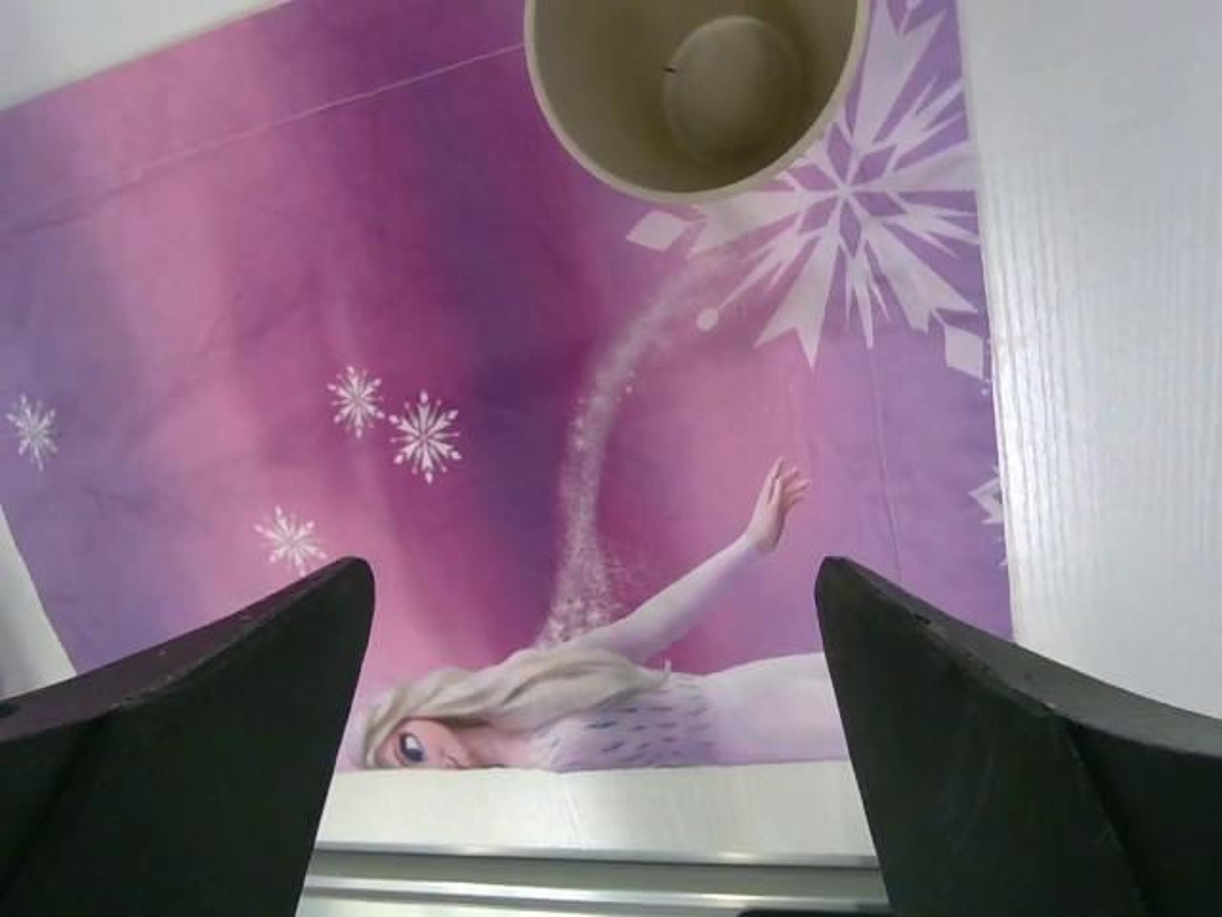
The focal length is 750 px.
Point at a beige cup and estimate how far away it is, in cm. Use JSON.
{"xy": [692, 86], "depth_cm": 30.5}
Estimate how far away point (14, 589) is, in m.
0.500
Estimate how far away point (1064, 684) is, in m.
0.086
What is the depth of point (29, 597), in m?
0.498
